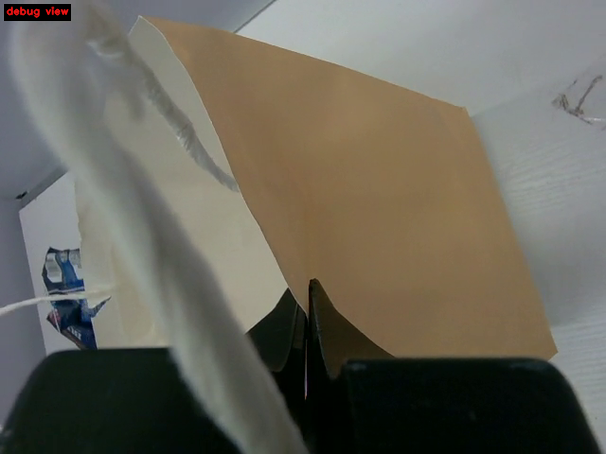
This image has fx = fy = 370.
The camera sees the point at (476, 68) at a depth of 338 mm.
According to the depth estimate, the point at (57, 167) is 770 mm from the camera.
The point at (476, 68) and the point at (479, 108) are 37 mm apart.
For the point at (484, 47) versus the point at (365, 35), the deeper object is the point at (365, 35).
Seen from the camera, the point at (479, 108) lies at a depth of 338 mm.
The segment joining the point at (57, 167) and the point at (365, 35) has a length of 702 mm.
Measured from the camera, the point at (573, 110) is 301 mm away.
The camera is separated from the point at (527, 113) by 318 mm.
